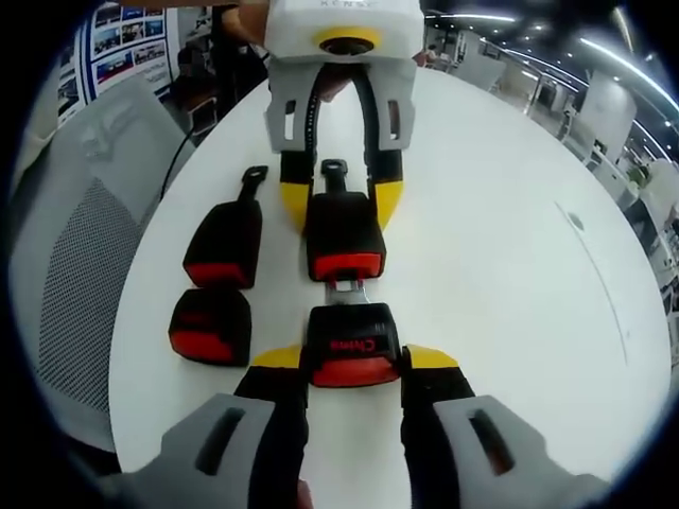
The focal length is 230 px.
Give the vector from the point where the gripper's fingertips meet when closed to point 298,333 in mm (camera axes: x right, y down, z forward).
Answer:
(-35, -11, 12)

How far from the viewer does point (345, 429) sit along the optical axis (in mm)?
102

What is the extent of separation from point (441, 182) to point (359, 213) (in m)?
0.156

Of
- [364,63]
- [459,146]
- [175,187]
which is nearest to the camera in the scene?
[364,63]

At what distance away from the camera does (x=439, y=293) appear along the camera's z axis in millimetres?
161

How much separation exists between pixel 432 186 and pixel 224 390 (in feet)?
0.921

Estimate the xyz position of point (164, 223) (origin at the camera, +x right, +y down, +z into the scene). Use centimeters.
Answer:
(-20.3, -3.7, 19.1)

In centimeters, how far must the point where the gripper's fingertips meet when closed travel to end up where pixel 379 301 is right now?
4.6

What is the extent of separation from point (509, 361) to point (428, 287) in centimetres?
9.3

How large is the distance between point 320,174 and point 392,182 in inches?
4.38

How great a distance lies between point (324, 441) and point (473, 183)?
31.5cm

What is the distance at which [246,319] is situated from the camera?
4.68 inches

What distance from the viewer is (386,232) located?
19.6 cm

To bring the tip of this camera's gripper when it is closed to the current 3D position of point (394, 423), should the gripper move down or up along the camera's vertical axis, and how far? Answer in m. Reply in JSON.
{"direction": "down", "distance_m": 0.038}

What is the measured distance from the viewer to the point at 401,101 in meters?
0.113

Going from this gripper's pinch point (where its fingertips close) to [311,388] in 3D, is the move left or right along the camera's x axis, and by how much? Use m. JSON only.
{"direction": "left", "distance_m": 0.025}

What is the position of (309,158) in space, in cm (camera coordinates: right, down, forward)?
(-2.3, -6.1, 13.2)

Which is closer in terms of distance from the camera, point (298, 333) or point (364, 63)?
point (364, 63)

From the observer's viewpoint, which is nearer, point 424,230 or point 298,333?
point 298,333

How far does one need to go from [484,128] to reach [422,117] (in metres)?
0.158

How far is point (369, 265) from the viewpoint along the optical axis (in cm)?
14.4

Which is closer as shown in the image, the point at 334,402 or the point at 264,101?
the point at 334,402

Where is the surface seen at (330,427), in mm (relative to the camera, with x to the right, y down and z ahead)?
(-9, 99, 102)

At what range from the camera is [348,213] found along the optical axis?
15.6 centimetres

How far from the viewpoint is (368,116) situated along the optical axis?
124 millimetres

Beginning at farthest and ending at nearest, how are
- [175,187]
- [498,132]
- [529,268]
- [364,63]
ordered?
1. [498,132]
2. [175,187]
3. [529,268]
4. [364,63]

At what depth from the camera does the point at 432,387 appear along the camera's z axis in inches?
2.69
